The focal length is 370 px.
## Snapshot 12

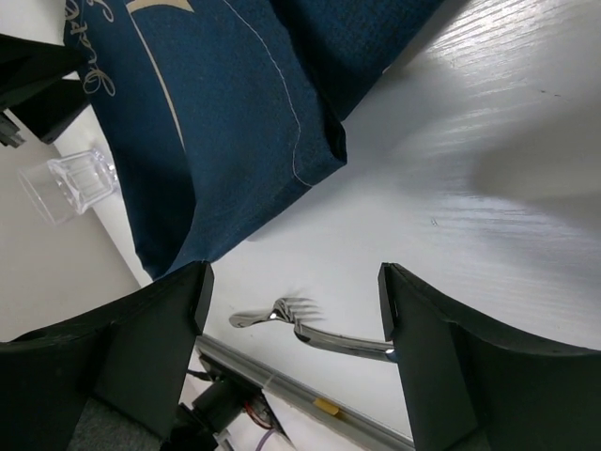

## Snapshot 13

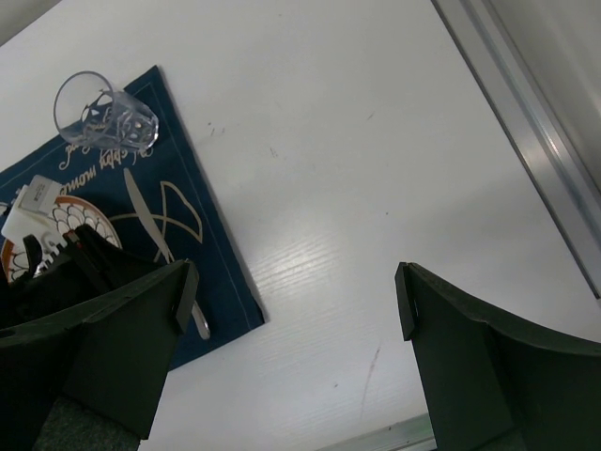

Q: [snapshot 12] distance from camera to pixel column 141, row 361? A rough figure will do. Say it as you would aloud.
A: Nine centimetres
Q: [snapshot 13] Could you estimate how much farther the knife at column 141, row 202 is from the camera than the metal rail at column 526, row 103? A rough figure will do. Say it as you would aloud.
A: Ten centimetres
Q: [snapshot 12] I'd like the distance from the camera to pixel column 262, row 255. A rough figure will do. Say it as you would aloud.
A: Thirty-one centimetres
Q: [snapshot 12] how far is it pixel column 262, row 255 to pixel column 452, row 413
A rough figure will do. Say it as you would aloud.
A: Twenty-four centimetres
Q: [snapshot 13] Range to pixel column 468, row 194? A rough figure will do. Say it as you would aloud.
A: Thirty-nine centimetres
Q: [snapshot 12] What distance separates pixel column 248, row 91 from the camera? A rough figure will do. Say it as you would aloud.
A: Twenty centimetres
